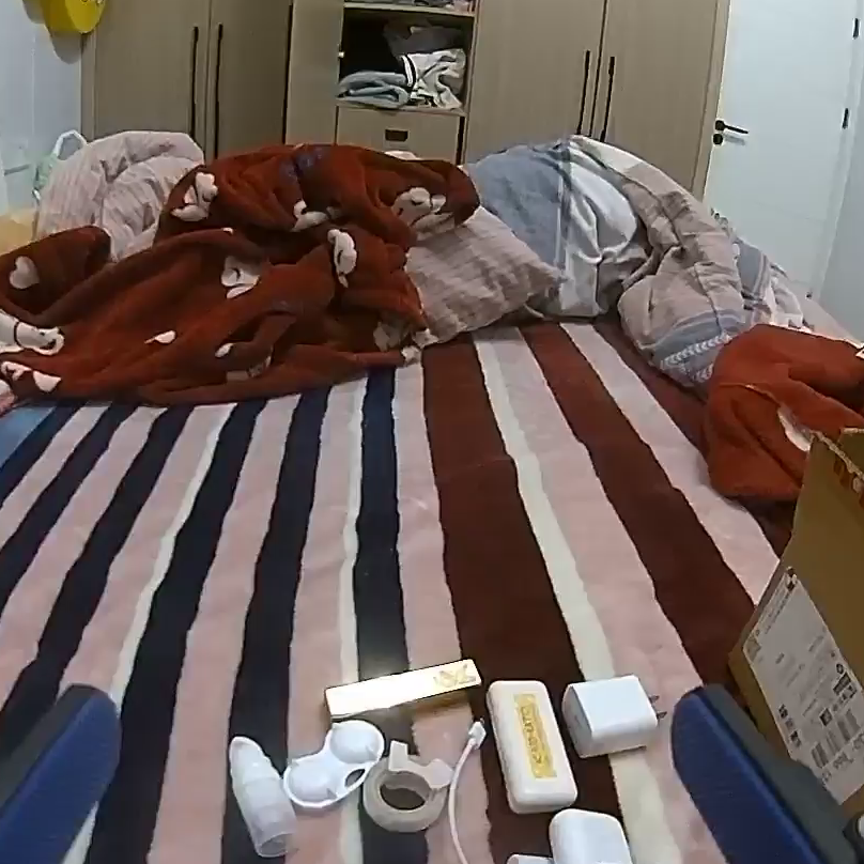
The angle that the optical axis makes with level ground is 28 degrees.
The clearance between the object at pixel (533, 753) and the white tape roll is 33 millimetres.
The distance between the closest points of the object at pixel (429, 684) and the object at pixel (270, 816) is 48 millimetres.
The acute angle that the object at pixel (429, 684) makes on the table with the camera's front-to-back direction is 68 degrees.
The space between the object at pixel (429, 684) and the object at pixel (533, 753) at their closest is 9 millimetres.
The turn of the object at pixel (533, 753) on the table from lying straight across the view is 82 degrees.
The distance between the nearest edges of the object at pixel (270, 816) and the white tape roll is 36 millimetres.
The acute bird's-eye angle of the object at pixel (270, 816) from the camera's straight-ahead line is 32 degrees.
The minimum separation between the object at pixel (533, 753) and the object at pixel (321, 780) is 60 millimetres.
